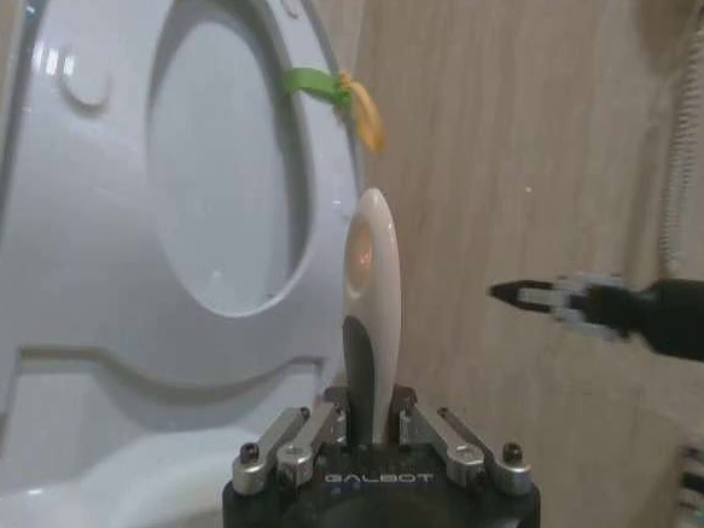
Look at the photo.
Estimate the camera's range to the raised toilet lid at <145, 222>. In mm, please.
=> 332 millimeters
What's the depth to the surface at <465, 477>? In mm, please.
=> 117 millimeters
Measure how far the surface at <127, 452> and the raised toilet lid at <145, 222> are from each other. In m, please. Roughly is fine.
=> 0.17 meters
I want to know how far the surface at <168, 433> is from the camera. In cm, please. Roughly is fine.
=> 41 centimeters
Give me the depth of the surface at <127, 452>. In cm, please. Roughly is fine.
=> 37 centimeters
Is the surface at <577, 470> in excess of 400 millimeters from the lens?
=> yes
